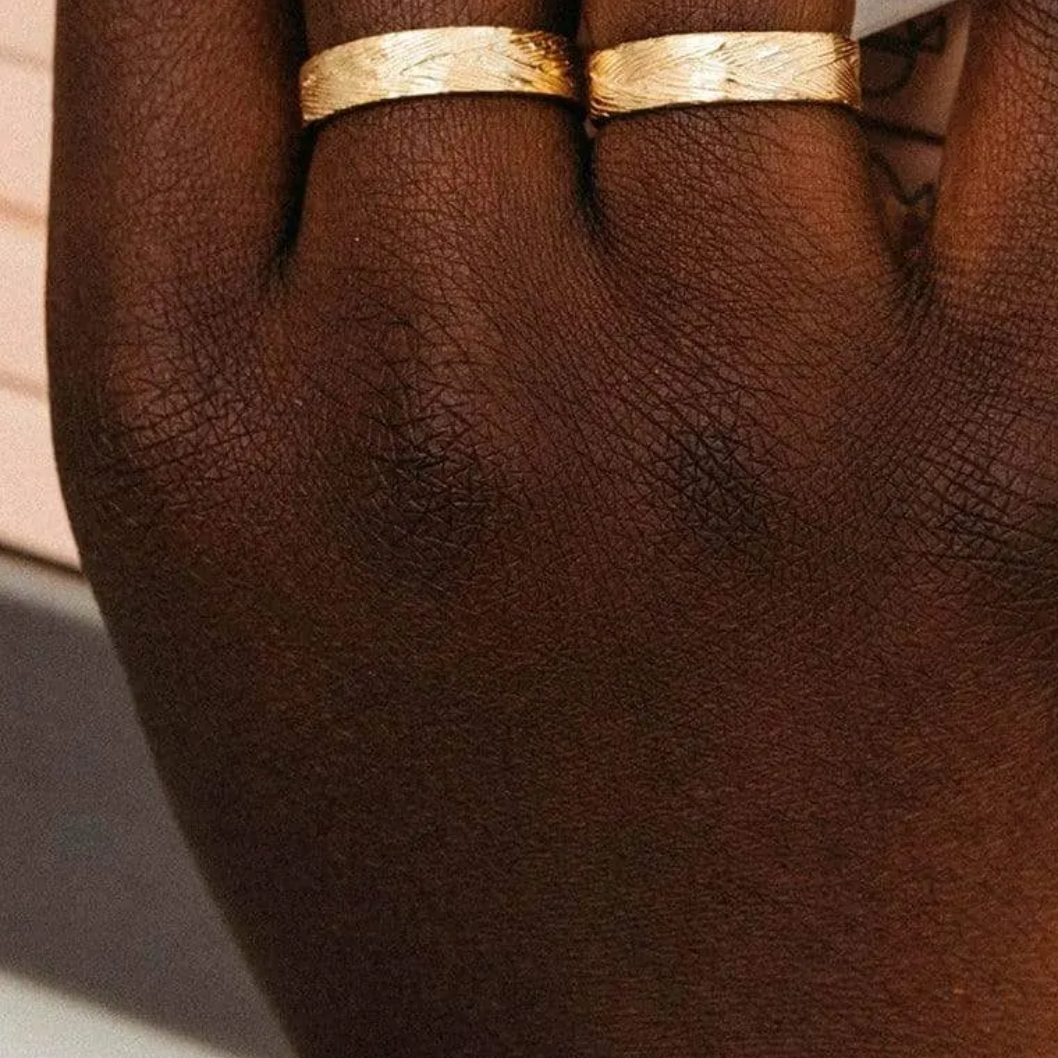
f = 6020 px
The span of the gold ring at (435,68) along its longest direction is 2.0 centimeters.
